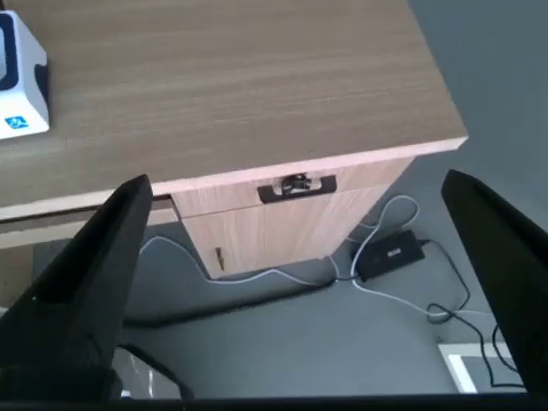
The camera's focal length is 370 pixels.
Operator: Measure how far the surface at (356, 279) and the surface at (441, 227) are from each other. Give it in inches.
Robot: 14 inches
Operator: What's the depth to the surface at (356, 279) in inches?
Robot: Close to 47 inches.
Operator: In this picture, how far from the camera is the surface at (50, 226) in inches?
Robot: Roughly 19 inches from the viewpoint.
Operator: How far from the camera would you say the surface at (410, 66) is in inches?
Robot: I'd estimate 19 inches.
Operator: Estimate how far from the lens the surface at (441, 227) is. Give it in inches.
Robot: It's about 50 inches away.
Operator: Where along the depth axis is the surface at (271, 112), counting from the camera in inches?
Robot: Roughly 17 inches from the viewpoint.
Operator: Am I right that the surface at (218, 240) is closer to the camera than the surface at (501, 370), or not? Return a boolean.
Robot: true
